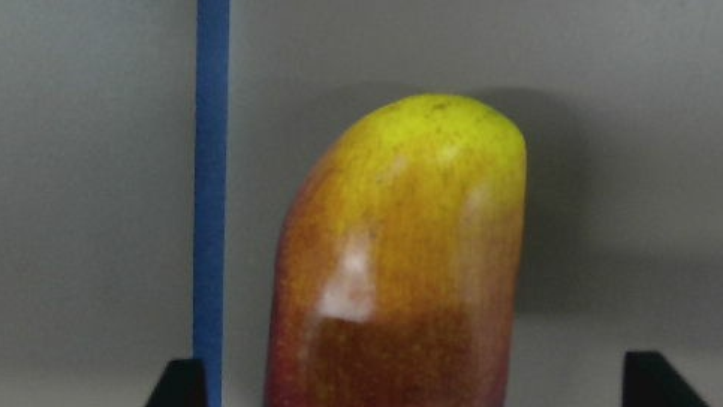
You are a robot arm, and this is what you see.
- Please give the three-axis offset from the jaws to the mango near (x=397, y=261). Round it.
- 0 centimeters to the left, 3 centimeters up, 0 centimeters back.
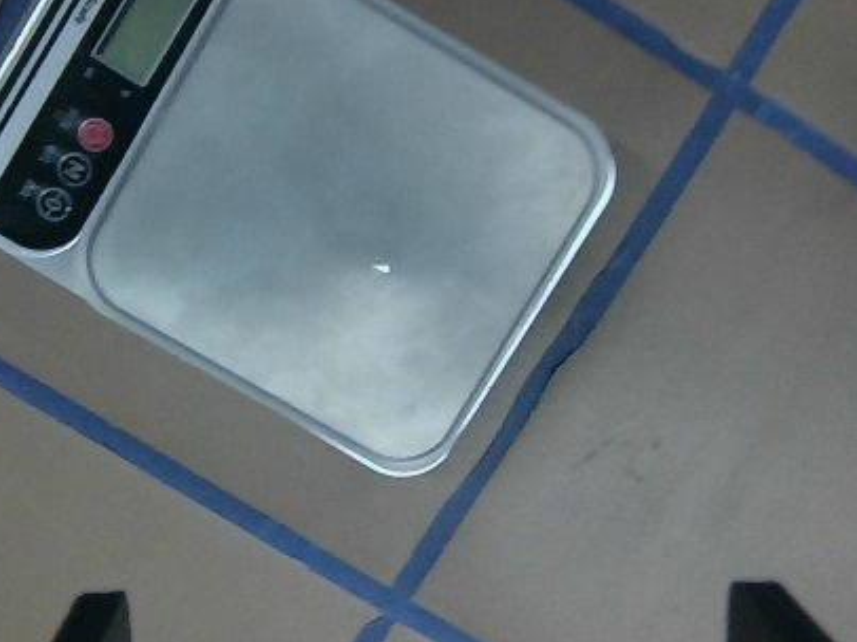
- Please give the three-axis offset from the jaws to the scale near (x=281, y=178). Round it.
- 3 centimeters to the left, 7 centimeters up, 18 centimeters forward.
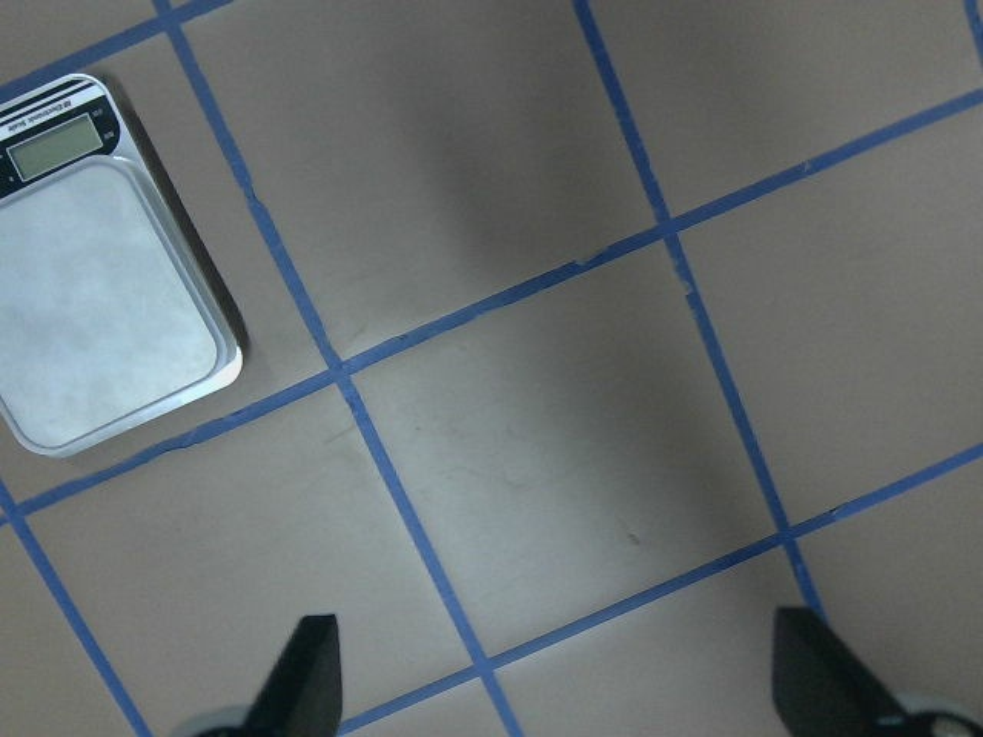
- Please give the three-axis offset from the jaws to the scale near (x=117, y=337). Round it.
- 24 centimeters to the left, 5 centimeters up, 28 centimeters forward.
